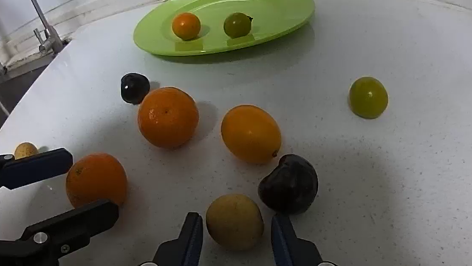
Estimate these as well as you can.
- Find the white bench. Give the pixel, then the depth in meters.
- column 424, row 196, 0.125 m
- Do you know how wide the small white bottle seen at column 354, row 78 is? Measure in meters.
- Can't see any small white bottle
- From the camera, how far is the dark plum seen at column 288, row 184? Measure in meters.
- 0.122 m
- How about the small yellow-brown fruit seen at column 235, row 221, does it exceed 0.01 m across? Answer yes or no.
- Yes
